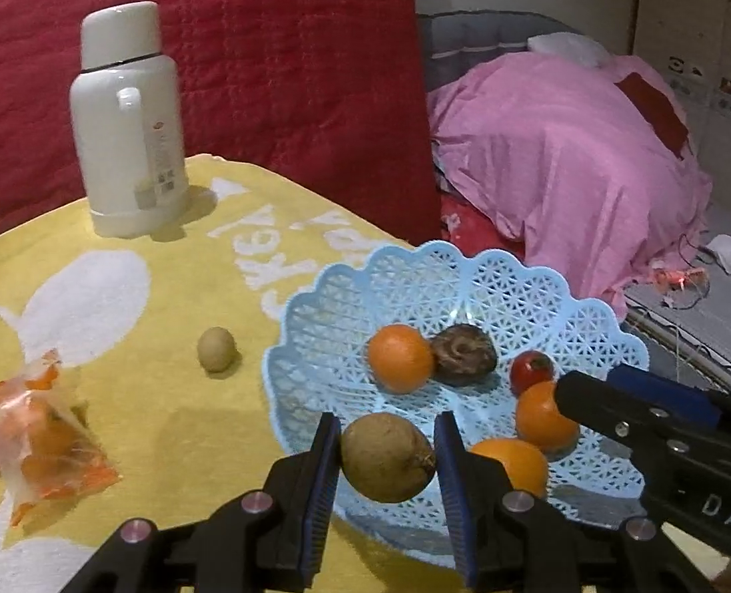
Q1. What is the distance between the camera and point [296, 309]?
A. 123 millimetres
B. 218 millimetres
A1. B. 218 millimetres

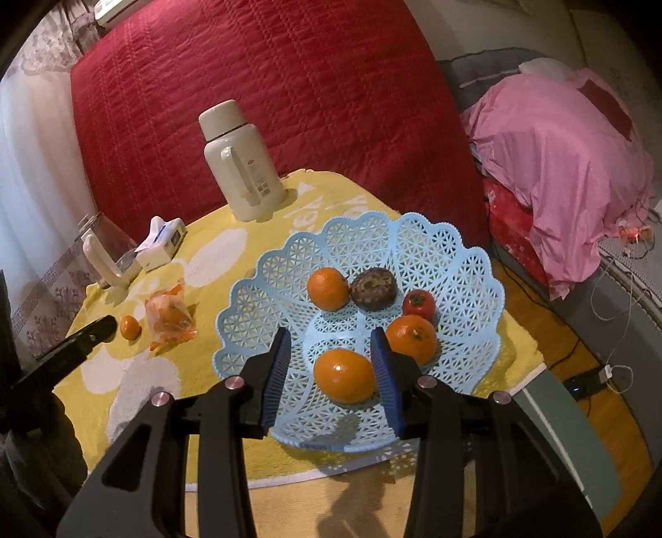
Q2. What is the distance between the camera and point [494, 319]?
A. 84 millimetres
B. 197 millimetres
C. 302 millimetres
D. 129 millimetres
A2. D. 129 millimetres

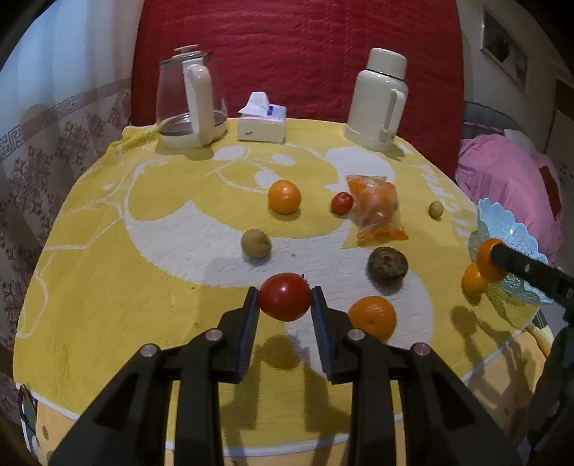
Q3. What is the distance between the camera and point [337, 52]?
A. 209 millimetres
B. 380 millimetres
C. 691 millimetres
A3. C. 691 millimetres

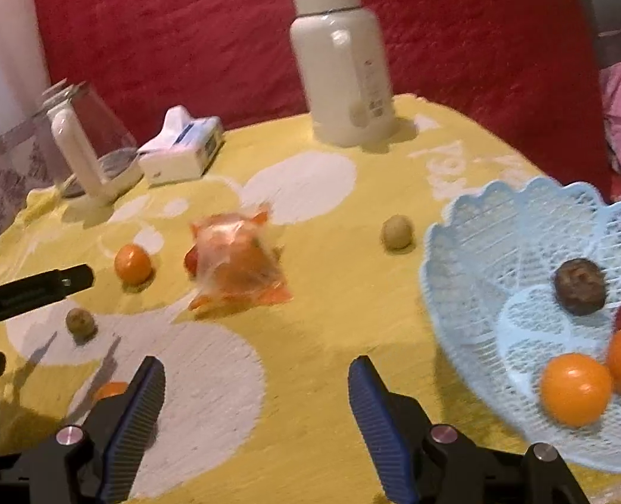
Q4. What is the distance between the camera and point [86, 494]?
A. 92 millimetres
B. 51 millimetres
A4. B. 51 millimetres

